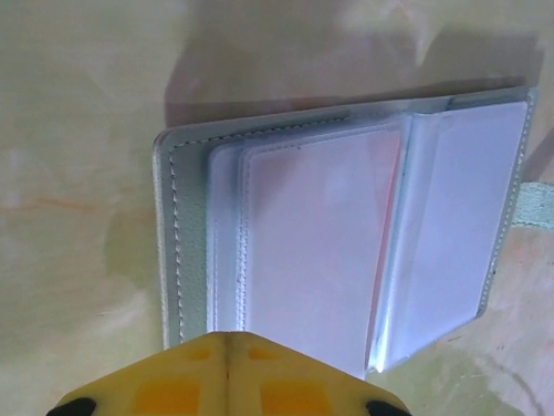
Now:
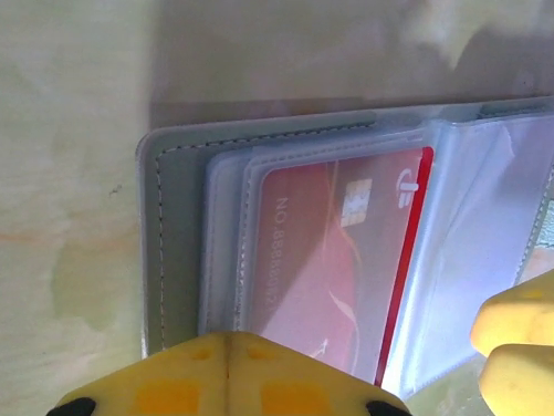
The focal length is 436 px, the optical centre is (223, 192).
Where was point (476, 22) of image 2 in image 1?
[447, 31]
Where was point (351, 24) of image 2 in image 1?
[341, 35]
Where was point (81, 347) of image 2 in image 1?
[126, 302]
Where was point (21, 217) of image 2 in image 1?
[85, 190]
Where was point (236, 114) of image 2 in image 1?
[249, 109]
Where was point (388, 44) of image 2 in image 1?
[373, 51]
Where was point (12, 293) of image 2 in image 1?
[76, 253]
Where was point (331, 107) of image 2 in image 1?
[326, 104]
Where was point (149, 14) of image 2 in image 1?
[183, 31]
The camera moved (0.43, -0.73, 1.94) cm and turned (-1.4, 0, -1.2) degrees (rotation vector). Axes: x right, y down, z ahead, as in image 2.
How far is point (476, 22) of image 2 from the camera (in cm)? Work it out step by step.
Match in image 1: (447, 31)
Lens distortion: small
Corrected for the turn = (447, 31) rotated by (1.4, 0, 1.2) degrees = (453, 24)
Shift in x = 453 − 476 = -23 px
Pixels from centre = 453 − 223 = 230 px
Depth = (focal length × move right − pixels from centre × move ahead) / shift = (436 × 0.43 − 230 × 1.94) / (-23) = (187.48 − 446.2) / (-23) = -258.72 / (-23) = 11.2 cm
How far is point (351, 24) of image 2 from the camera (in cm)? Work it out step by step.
Match in image 1: (341, 35)
Lens distortion: small
Corrected for the turn = (341, 35) rotated by (1.4, 0, 1.2) degrees = (345, 25)
Shift in x = 345 − 351 = -6 px, too small to triangulate
Depth by eye ≈ 9.2 cm
